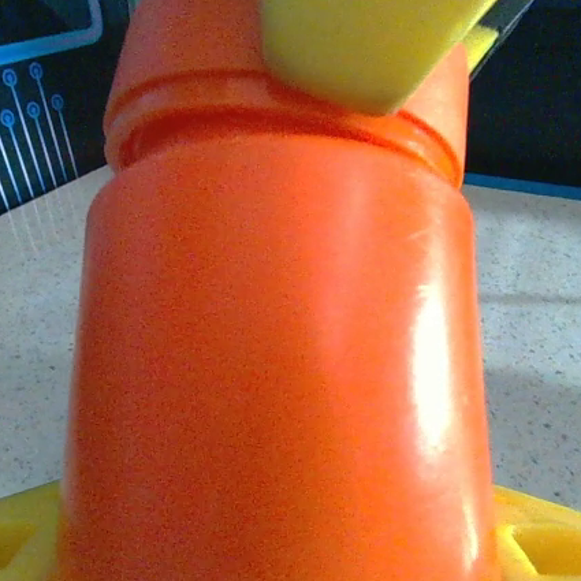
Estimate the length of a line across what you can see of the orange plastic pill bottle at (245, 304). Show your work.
True size ≈ 4.7 cm
Edge pixels: (81, 304), (476, 304)
Apparent size = 476 − 81 = 395 px
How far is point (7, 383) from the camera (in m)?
0.349
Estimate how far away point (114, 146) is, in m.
0.067
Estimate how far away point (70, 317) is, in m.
0.410
